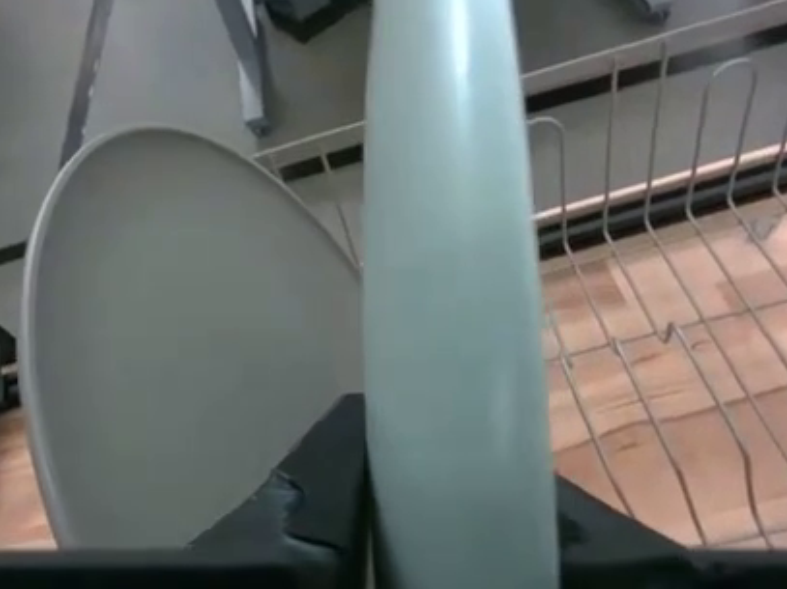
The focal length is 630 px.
Prompt: Along the gripper's forward direction, how far do the fingertips have left to the large grey round plate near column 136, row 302?
Response: About 9.3cm.

Prompt: Please report the left/right offset of the large grey round plate from the gripper.
Response: Looks like 7.5cm left.

